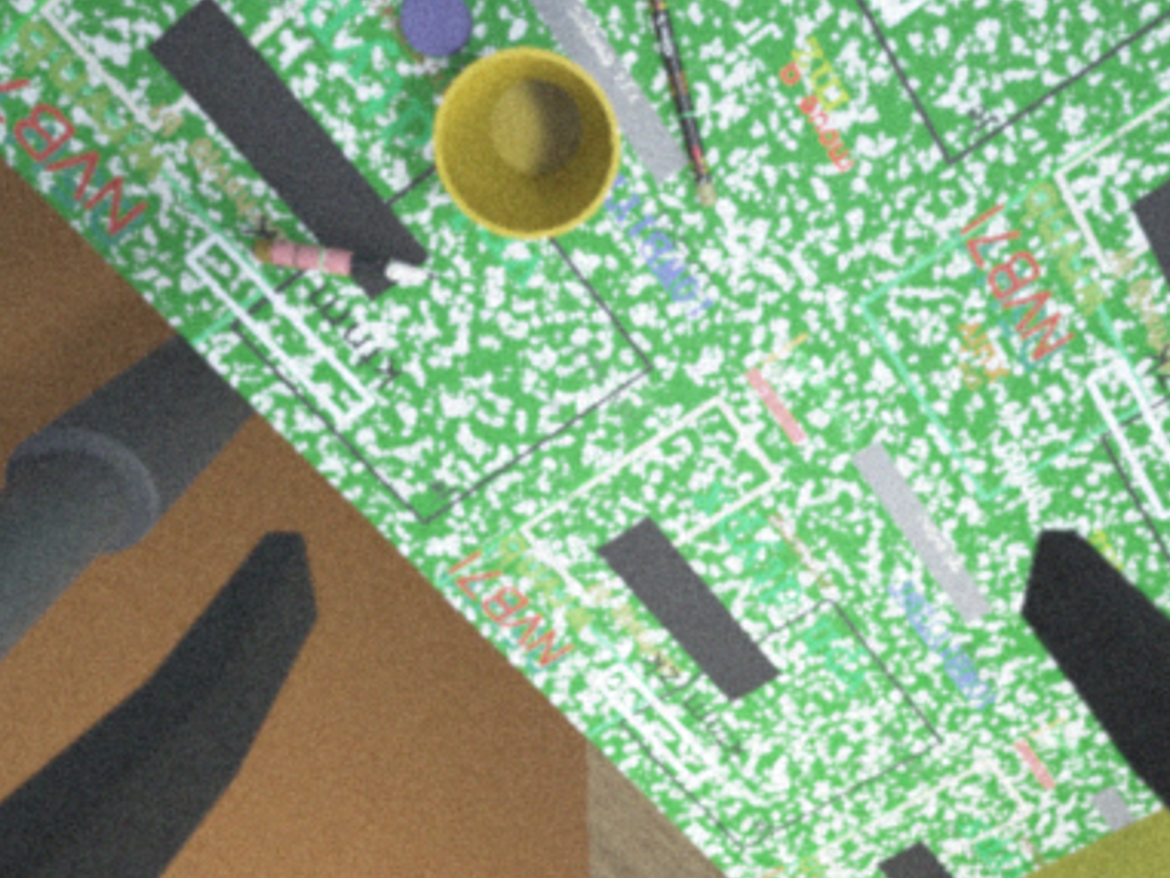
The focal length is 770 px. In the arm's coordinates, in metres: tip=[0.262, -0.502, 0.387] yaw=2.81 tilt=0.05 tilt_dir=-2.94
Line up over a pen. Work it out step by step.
Pen: at (677, 84)
Where the gripper would land: (595, 181)
Gap right in the picture ≈ 0.044 m
Gap up in the picture ≈ 0.052 m
Picture right, in the arm's axes = (cos(yaw), sin(yaw)) = (cos(2.81), sin(2.81)) = (-0.946, 0.326)
Picture up, in the arm's axes = (-sin(yaw), cos(yaw)) = (-0.326, -0.946)
Move = gap right × picture right + gap up × picture up = 0.044 × (-0.946, 0.326) + 0.052 × (-0.326, -0.946) = (-0.059, -0.035) m
Target = tip + move = (0.262, -0.502) + (-0.059, -0.035) = (0.203, -0.537) m
Distance to move = √((-0.059)² + (-0.035)²) = 0.069 m
Lined up already (within 0.02 m)? 0.069 ≥ 0.02, so no
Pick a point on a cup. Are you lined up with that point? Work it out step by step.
Cup: at (526, 142)
Where the gripper would land: (595, 181)
Gap right in the picture ≈ -0.038 m
Gap up in the picture ≈ 0.022 m
Picture right, in the arm's axes = (cos(yaw), sin(yaw)) = (cos(2.81), sin(2.81)) = (-0.946, 0.326)
Picture up, in the arm's axes = (-sin(yaw), cos(yaw)) = (-0.326, -0.946)
Move = gap right × picture right + gap up × picture up = -0.038 × (-0.946, 0.326) + 0.022 × (-0.326, -0.946) = (0.029, -0.033) m
Target = tip + move = (0.262, -0.502) + (0.029, -0.033) = (0.291, -0.535) m
Distance to move = √(0.029² + (-0.033)²) = 0.044 m
Lined up (within 0.02 m)? 0.044 ≥ 0.02, so no
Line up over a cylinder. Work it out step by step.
Cylinder: at (437, 19)
Where the gripper would land: (595, 181)
Gap right in the picture ≈ -0.079 m
Gap up in the picture ≈ 0.084 m
Picture right, in the arm's axes = (cos(yaw), sin(yaw)) = (cos(2.81), sin(2.81)) = (-0.946, 0.326)
Picture up, in the arm's axes = (-sin(yaw), cos(yaw)) = (-0.326, -0.946)
Move = gap right × picture right + gap up × picture up = -0.079 × (-0.946, 0.326) + 0.084 × (-0.326, -0.946) = (0.047, -0.105) m
Target = tip + move = (0.262, -0.502) + (0.047, -0.105) = (0.309, -0.607) m
Distance to move = √(0.047² + (-0.105)²) = 0.115 m
Lined up already (within 0.02 m)? 0.115 ≥ 0.02, so no
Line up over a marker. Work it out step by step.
Marker: at (336, 262)
Where the gripper would land: (595, 181)
Gap right in the picture ≈ -0.148 m
Gap up in the picture ≈ -0.041 m
Picture right, in the arm's axes = (cos(yaw), sin(yaw)) = (cos(2.81), sin(2.81)) = (-0.946, 0.326)
Picture up, in the arm's axes = (-sin(yaw), cos(yaw)) = (-0.326, -0.946)
Move = gap right × picture right + gap up × picture up = -0.148 × (-0.946, 0.326) + (-0.041) × (-0.326, -0.946) = (0.153, -0.009) m
Target = tip + move = (0.262, -0.502) + (0.153, -0.009) = (0.415, -0.511) m
Distance to move = √(0.153² + (-0.009)²) = 0.153 m
Lined up already (within 0.02 m)? 0.153 ≥ 0.02, so no
